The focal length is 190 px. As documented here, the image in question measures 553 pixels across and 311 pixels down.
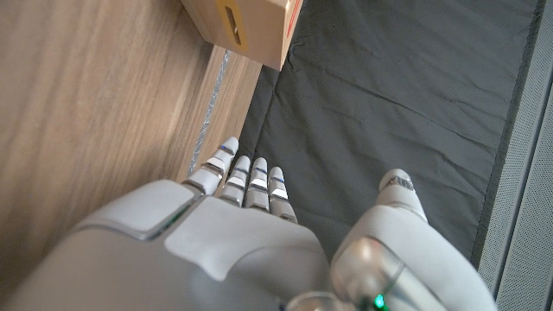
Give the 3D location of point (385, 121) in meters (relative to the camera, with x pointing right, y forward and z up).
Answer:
(0.320, 0.581, 0.115)

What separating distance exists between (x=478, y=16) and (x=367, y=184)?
626mm

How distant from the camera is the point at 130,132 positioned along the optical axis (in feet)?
0.479

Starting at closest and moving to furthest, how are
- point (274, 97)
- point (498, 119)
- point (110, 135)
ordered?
point (110, 135), point (274, 97), point (498, 119)

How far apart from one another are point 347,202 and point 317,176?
11.4cm

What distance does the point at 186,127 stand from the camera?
22.7 centimetres

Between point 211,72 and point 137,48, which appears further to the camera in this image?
point 211,72

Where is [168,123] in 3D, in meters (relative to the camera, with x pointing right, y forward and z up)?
(-0.110, 0.191, 0.036)

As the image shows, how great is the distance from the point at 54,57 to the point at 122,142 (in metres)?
0.063

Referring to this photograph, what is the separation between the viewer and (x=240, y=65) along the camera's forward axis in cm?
35.1

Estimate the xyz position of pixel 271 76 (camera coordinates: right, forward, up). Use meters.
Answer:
(-0.024, 0.559, 0.231)

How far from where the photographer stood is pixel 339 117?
571mm

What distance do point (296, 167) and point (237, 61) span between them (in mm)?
310

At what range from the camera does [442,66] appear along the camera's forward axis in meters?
0.605

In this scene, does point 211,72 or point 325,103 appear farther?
point 325,103

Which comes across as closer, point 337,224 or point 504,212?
point 337,224

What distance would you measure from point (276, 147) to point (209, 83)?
0.320m

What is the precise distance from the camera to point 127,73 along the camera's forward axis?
128mm

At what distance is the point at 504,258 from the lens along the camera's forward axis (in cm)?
101.3

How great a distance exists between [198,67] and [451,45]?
789 millimetres

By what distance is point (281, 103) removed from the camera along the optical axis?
56.0 centimetres

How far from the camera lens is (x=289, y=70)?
56.6cm

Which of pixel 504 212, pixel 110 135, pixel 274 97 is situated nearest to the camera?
pixel 110 135
